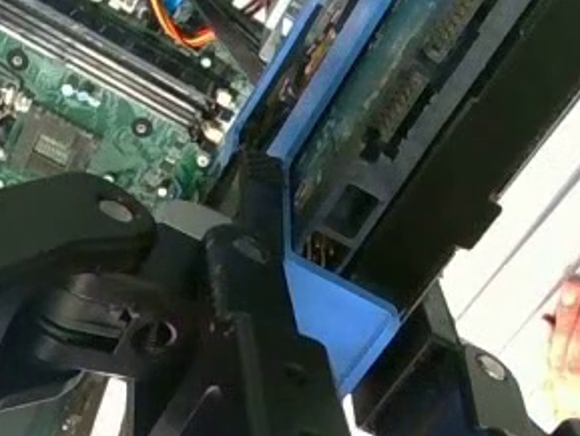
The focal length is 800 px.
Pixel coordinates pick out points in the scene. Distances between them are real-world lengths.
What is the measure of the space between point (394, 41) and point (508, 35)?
20 mm

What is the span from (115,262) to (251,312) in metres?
0.020

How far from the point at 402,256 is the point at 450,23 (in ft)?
0.116

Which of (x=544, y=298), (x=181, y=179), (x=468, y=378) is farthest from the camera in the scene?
(x=544, y=298)

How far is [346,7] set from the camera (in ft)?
0.544

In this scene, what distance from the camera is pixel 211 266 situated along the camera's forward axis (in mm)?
107

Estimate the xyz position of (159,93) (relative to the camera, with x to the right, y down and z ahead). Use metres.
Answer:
(-0.070, -0.067, 0.435)

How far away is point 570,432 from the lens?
0.116 m

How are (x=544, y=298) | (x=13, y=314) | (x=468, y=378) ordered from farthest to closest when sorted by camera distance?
(x=544, y=298) → (x=468, y=378) → (x=13, y=314)

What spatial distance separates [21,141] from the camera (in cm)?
45.5

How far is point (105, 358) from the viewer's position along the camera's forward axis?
0.104m

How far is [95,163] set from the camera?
1.517ft

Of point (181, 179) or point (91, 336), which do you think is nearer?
point (91, 336)

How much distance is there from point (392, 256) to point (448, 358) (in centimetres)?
1.9

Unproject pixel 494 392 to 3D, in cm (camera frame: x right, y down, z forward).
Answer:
(3.0, 2.6, 11.6)

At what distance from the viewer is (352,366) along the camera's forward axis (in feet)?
0.413

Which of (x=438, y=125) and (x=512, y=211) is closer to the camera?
(x=438, y=125)

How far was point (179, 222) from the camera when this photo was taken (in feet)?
0.392

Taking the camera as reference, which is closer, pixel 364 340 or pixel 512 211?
pixel 364 340

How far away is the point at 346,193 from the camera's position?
12.4 centimetres

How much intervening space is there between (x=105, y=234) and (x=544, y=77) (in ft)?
0.208

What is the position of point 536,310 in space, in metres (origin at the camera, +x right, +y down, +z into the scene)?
(0.162, 0.061, 0.522)
